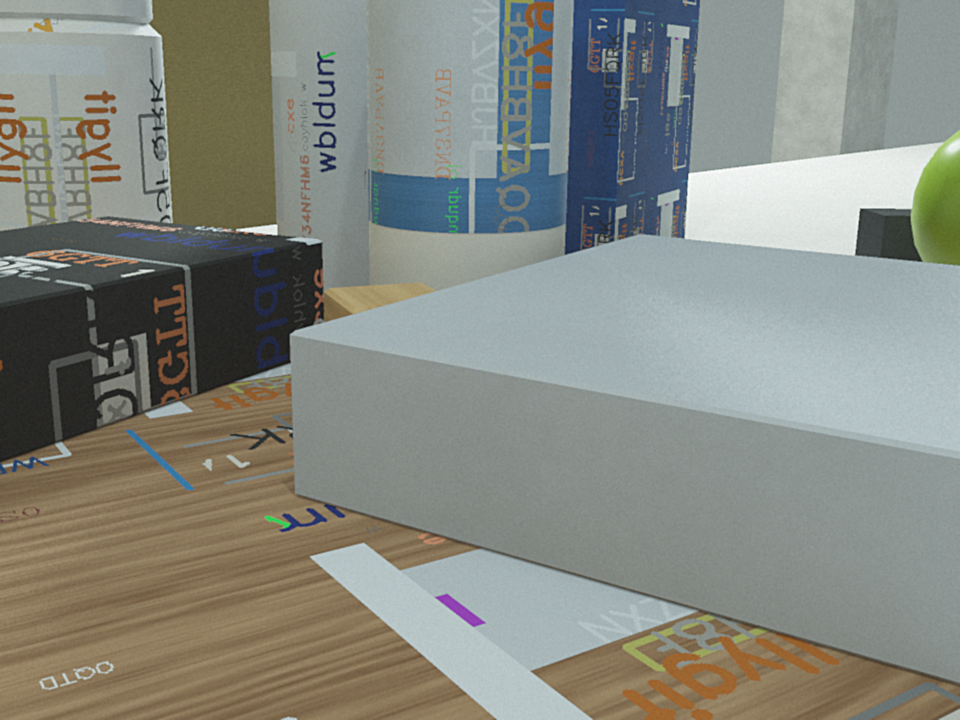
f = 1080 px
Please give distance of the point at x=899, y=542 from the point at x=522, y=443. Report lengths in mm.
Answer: 63 millimetres
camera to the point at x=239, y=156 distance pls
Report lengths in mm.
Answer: 4799 millimetres
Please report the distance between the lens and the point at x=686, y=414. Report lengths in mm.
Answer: 168 millimetres
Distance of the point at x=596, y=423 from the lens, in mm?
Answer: 177 millimetres
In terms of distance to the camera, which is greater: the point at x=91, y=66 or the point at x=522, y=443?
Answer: the point at x=91, y=66
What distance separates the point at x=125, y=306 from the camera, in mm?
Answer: 259 millimetres
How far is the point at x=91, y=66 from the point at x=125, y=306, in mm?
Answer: 195 millimetres
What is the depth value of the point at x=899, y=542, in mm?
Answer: 155 millimetres
